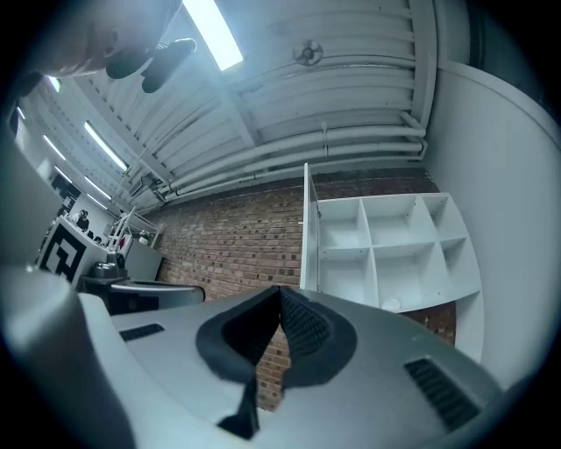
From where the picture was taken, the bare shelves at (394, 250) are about 578mm away.
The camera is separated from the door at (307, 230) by 427mm.
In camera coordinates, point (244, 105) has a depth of 1078mm.
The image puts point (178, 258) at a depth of 1424mm.
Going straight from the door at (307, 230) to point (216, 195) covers 1766mm.
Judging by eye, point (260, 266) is 1050mm from the camera.
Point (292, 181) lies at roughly 1435mm from the camera.
